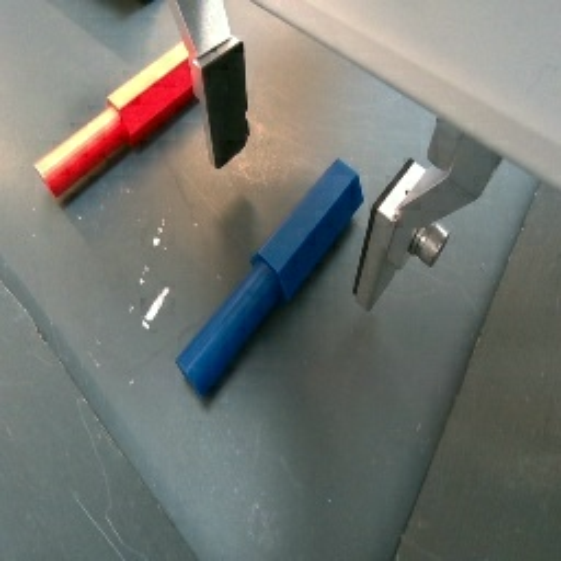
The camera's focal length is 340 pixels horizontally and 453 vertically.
<question>How far back from the lens is pixel [130, 97]? Give it in centimeters. Round it.</question>
<answer>18 centimeters</answer>
<question>Tell me the distance from the camera to pixel [187, 518]. Give it in centimeters. Round it.</question>
<answer>12 centimeters</answer>
<question>Along the viewing direction, how far away is pixel [16, 391]? Give it in centimeters. Round it.</question>
<answer>12 centimeters</answer>
